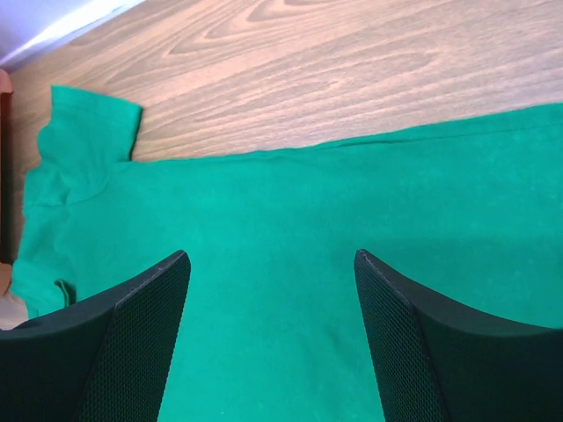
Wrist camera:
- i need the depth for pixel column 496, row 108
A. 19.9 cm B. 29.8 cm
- A
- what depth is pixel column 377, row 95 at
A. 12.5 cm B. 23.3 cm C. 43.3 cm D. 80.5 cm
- B
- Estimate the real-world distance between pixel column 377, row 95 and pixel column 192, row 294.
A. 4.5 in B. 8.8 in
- B
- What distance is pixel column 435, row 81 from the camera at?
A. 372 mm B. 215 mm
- B
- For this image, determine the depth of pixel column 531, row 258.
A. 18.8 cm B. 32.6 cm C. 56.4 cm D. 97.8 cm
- A
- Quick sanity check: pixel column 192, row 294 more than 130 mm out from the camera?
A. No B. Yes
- B
